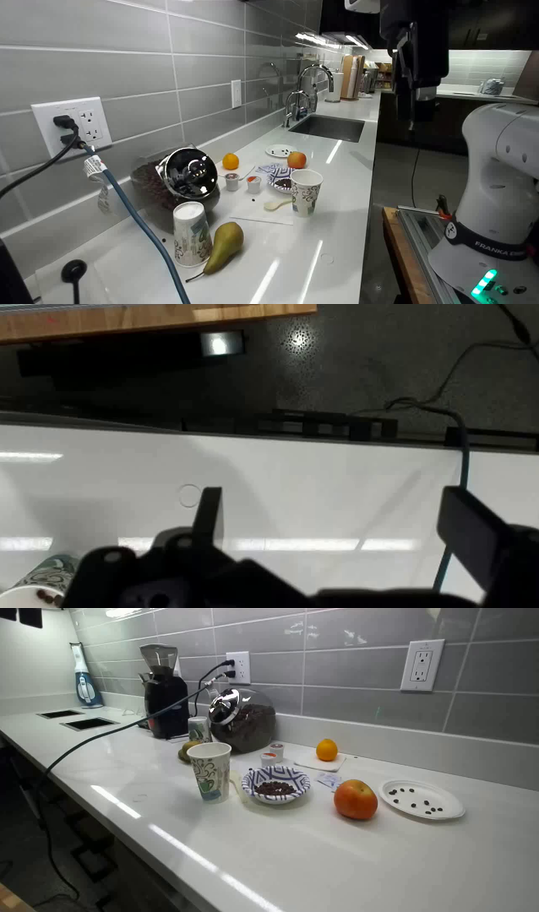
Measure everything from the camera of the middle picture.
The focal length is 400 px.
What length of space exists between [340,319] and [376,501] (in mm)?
989

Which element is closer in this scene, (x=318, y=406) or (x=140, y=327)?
(x=140, y=327)

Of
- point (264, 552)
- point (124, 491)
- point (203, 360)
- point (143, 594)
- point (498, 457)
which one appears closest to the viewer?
point (143, 594)

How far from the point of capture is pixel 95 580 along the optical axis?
0.320 feet

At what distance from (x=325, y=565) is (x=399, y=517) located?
0.119m

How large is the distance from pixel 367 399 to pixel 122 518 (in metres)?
1.134

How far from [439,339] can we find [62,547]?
55.45 inches

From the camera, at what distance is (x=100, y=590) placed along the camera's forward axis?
9.4 cm

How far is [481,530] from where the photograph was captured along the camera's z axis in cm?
13.3

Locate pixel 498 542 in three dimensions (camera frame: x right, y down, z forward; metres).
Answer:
(0.070, 0.026, 0.126)

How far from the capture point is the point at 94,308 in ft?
1.685

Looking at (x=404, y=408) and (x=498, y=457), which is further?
(x=404, y=408)

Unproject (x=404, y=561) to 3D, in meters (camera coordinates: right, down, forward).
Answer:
(0.185, 0.145, 0.562)

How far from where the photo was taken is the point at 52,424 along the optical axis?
1.470ft

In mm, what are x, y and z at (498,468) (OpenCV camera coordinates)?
(319, 17, 573)

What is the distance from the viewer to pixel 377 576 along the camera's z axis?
1.827 feet

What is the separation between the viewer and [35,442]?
44.0 centimetres

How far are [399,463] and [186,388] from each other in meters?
0.916

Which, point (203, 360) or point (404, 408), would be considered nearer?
point (203, 360)

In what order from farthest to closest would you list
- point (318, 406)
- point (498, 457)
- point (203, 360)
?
1. point (318, 406)
2. point (203, 360)
3. point (498, 457)

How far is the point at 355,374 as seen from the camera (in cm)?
141.6

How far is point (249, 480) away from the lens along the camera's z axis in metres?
0.498

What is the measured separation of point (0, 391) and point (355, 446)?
1206 millimetres
